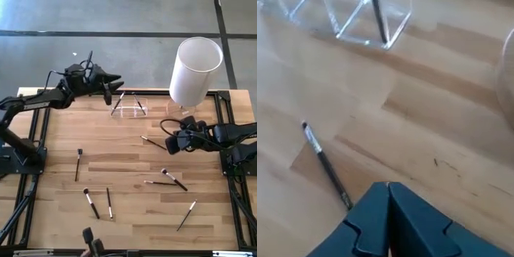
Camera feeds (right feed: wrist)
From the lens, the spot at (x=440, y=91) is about 30.3 cm away.
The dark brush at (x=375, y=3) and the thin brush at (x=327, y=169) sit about 15.8 cm from each other.
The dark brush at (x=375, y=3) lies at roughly 29.7 cm from the camera.
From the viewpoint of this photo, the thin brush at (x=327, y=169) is 27.6 cm away.
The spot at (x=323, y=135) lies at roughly 29.5 cm from the camera.
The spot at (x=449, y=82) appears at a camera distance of 30.6 cm.
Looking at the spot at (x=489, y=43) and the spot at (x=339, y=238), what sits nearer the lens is the spot at (x=339, y=238).
